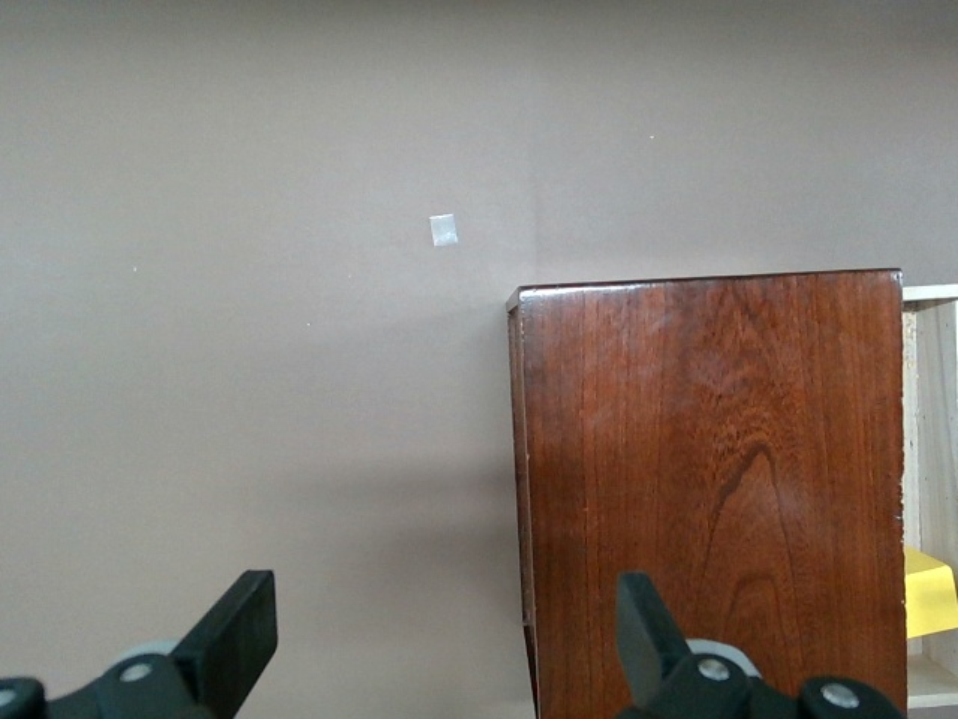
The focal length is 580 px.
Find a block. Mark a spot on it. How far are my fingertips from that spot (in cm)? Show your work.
Where the fingertips would meet: at (447, 585), depth ≈ 16.4 cm
Block: at (928, 592), depth ≈ 43.5 cm
Forward = object depth - fingertip depth = 43.5 - 16.4 = 27.1 cm
Right of the fingertips ≈ 34.7 cm
Down from the fingertips ≈ 10.9 cm
Straight-line distance = √(forward² + right² + down²) = √(27.1² + 34.7² + 10.9²) = 45.4 cm
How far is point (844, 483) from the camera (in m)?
0.39
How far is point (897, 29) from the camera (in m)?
0.57
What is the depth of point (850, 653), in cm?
39.8
